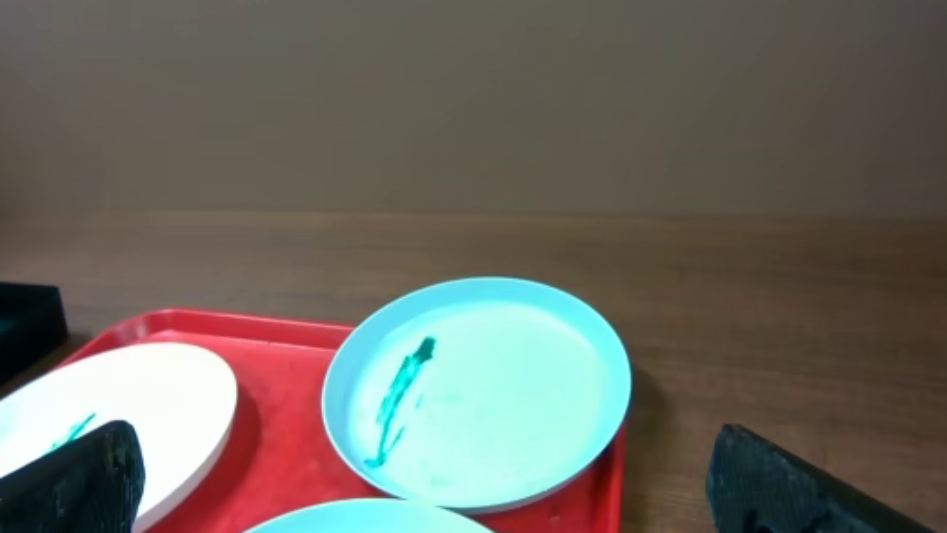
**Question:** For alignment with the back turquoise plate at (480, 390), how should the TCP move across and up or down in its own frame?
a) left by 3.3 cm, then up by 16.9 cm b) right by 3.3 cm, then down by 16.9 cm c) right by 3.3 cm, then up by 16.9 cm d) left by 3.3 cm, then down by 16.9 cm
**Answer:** b)

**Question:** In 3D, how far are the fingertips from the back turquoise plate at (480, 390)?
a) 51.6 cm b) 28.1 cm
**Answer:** b)

